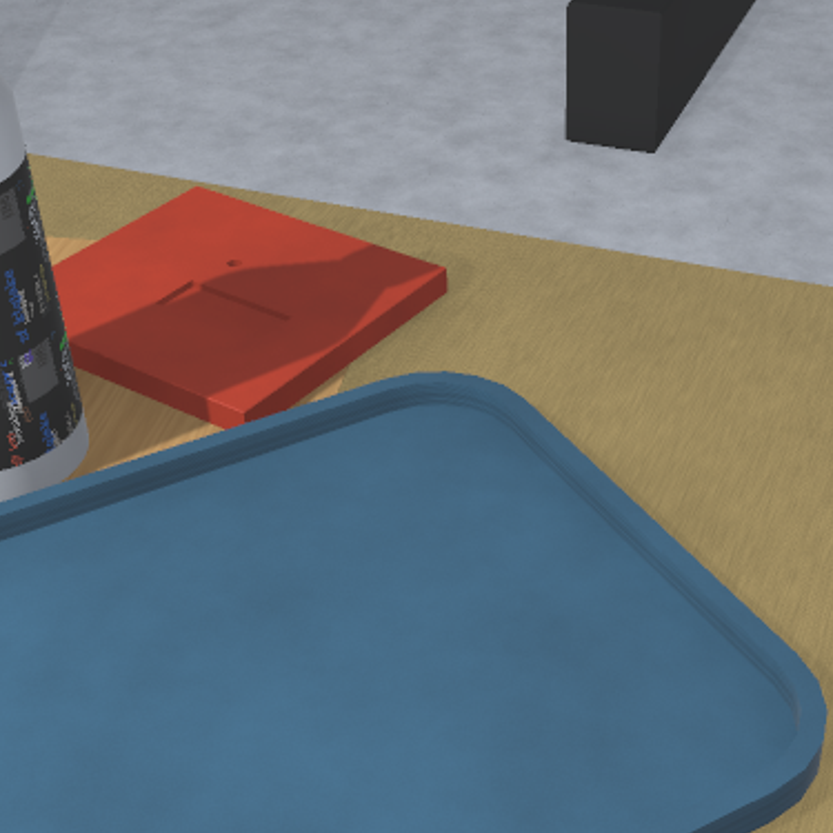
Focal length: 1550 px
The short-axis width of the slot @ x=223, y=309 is 22 mm.
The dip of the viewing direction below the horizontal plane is 35 degrees.
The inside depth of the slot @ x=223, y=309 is 3 mm.
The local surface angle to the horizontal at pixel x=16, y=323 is 90 degrees.
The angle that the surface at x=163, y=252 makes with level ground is 0 degrees.
